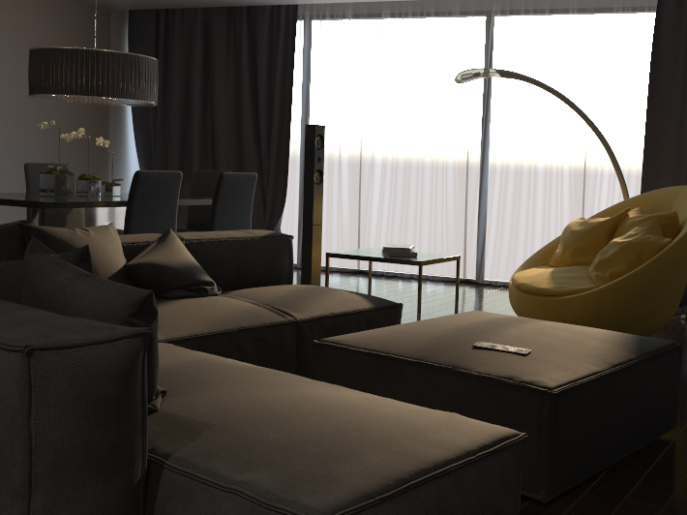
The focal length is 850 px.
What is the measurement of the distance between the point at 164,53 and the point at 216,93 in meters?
0.77

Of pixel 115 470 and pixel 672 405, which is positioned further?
pixel 672 405

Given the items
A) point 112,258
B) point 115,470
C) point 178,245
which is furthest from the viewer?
point 178,245

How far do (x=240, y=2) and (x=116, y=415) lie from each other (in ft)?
22.1

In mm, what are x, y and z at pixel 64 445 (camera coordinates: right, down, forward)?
(-526, 359, 1761)

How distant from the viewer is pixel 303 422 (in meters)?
2.10

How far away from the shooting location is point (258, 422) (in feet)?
6.93

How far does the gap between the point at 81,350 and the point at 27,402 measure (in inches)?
5.1

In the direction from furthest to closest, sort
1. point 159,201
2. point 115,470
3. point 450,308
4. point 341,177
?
point 341,177 → point 450,308 → point 159,201 → point 115,470

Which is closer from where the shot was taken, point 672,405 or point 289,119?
point 672,405

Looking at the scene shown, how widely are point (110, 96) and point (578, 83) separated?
3794mm

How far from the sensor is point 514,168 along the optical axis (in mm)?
7494

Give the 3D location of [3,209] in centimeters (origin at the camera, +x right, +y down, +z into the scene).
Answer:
(-296, -44, 811)

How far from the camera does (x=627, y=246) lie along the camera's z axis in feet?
15.4

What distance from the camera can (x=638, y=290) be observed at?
14.6ft

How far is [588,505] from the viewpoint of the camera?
263 cm

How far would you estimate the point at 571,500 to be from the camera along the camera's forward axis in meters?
2.67

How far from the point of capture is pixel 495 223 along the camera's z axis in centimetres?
764

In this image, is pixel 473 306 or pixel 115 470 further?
pixel 473 306

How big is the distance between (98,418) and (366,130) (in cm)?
657

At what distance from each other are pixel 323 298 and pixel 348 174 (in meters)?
4.43

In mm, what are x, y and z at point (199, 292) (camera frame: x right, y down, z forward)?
(-608, 149, 3834)

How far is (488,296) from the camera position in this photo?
277 inches
